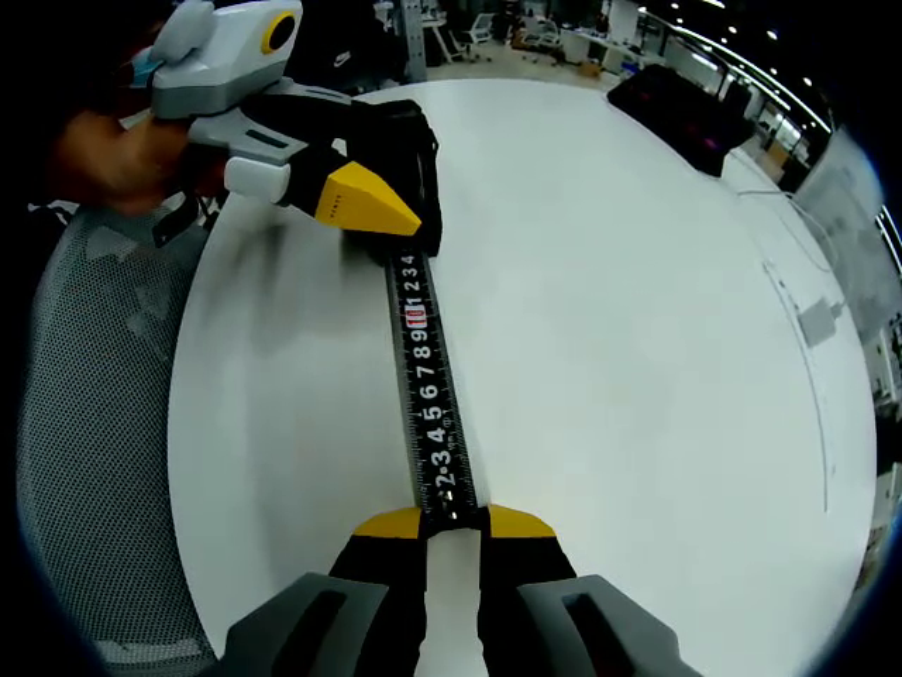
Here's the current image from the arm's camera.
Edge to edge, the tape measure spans 1 inch.
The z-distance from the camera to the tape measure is 5 inches.
